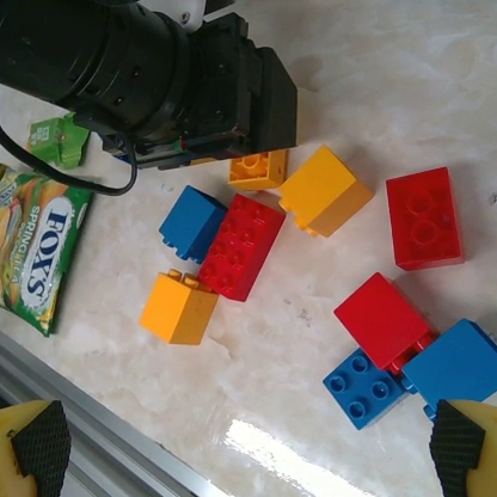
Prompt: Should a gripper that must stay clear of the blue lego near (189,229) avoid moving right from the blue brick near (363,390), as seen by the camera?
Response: no

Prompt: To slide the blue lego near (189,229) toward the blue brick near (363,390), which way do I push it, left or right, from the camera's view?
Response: right

